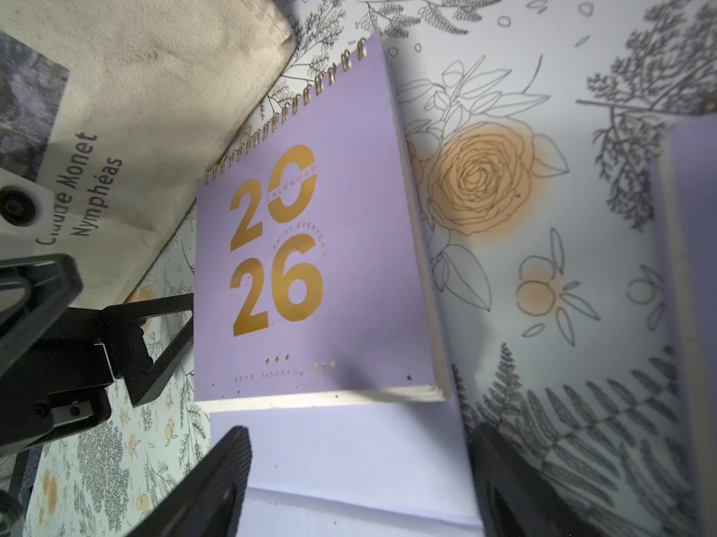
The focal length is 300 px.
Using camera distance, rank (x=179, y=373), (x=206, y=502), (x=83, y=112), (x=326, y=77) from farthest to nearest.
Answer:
(x=179, y=373), (x=83, y=112), (x=326, y=77), (x=206, y=502)

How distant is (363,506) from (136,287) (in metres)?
0.279

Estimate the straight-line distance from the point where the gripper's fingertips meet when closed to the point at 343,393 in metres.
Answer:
0.020

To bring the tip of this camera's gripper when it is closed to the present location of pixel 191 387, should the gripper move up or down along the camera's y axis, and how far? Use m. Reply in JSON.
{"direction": "down", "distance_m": 0.025}

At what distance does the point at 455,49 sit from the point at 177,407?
0.849 ft

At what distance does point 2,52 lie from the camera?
0.503 feet

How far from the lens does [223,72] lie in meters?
0.189

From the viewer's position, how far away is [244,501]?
15.8 cm

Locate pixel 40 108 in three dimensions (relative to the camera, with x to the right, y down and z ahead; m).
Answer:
(-0.183, -0.085, 0.172)

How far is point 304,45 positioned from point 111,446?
35.2cm

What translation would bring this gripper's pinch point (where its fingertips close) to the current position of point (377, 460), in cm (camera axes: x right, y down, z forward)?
(0.7, 2.0, 2.4)

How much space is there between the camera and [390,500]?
0.112 m

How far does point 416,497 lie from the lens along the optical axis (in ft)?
0.349

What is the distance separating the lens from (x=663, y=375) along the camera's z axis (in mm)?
74

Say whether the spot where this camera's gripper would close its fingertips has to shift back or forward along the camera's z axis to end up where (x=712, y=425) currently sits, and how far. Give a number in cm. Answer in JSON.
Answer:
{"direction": "back", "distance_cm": 2.5}

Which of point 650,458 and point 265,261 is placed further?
point 265,261

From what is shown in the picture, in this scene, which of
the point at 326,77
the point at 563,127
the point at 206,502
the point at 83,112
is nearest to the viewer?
the point at 206,502

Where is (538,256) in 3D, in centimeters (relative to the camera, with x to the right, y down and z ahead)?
(5.6, -0.3, 9.4)

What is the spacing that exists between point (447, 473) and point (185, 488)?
3.08 inches

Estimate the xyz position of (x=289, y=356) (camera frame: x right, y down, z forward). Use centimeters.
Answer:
(-3.0, 3.6, 12.9)

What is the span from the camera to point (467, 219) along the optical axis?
4.28 inches

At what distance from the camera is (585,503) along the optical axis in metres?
0.081

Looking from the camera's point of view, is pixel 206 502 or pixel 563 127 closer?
pixel 206 502

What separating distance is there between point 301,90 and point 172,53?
3.22 inches

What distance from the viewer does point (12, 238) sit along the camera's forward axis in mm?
164

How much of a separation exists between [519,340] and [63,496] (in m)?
0.510

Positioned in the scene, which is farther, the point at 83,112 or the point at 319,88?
the point at 83,112
